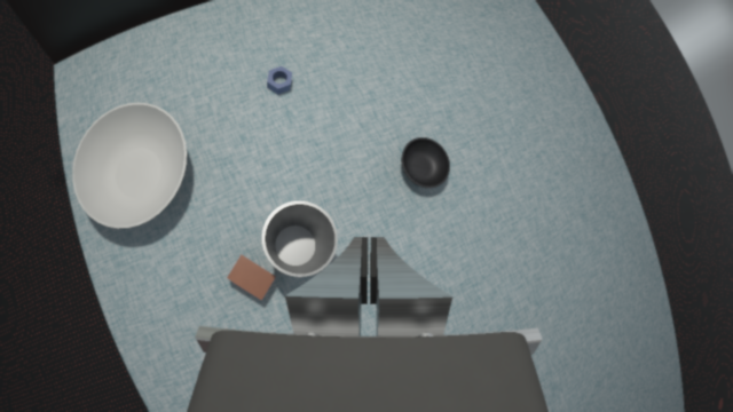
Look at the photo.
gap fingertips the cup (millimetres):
377
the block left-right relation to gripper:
left
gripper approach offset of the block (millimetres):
213
